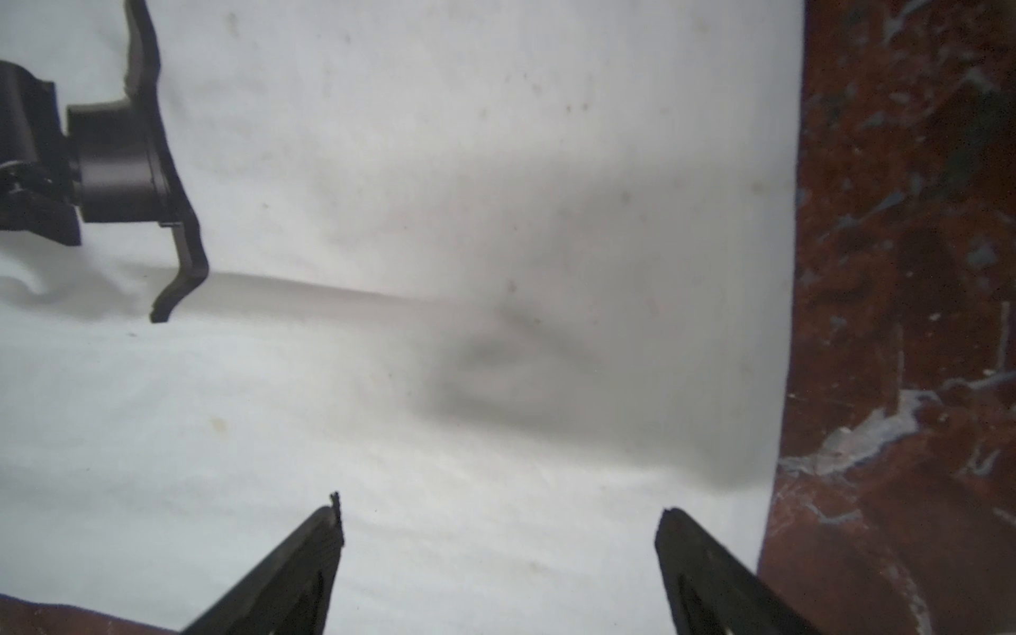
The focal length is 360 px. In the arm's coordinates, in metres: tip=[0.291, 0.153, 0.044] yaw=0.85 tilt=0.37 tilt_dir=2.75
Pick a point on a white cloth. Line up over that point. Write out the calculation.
White cloth: at (481, 334)
Spot straight below the gripper: (504, 456)
Offset right in the picture: about -0.007 m
Offset up in the picture: about 0.042 m
Picture right, in the arm's axes = (cos(yaw), sin(yaw)) = (cos(0.85), sin(0.85)) = (0.660, 0.751)
Picture up, in the arm's axes = (-sin(yaw), cos(yaw)) = (-0.751, 0.660)
Move = offset right * picture right + offset up * picture up = -0.007 * (0.660, 0.751) + 0.042 * (-0.751, 0.660) = (-0.036, 0.022) m
Target = tip + move = (0.291, 0.153) + (-0.036, 0.022) = (0.255, 0.175) m
Length of the move = sqrt((-0.036)^2 + 0.022^2) = 0.042 m
Lined up before moving (within 0.02 m)? 0.042 >= 0.02, so no
